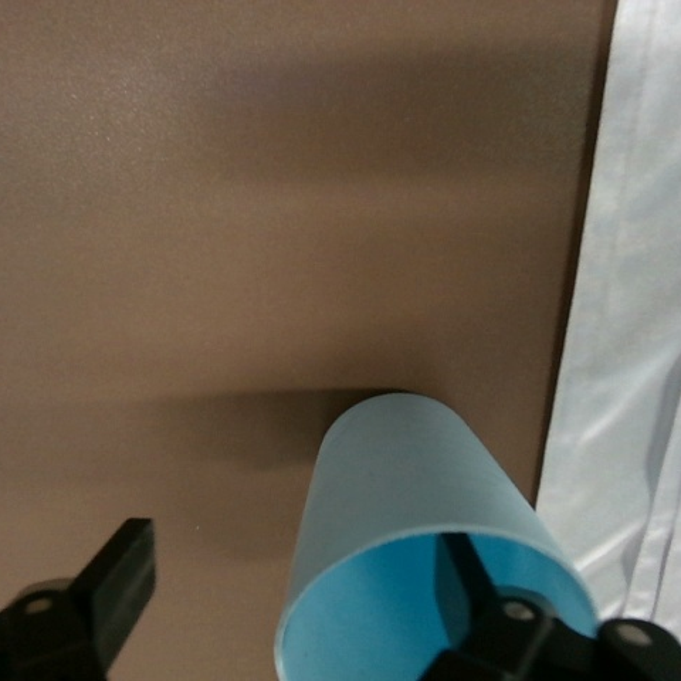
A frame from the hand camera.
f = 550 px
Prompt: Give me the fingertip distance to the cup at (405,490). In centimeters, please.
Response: Right now, the cup at (405,490) is 6 cm from the gripper tips.

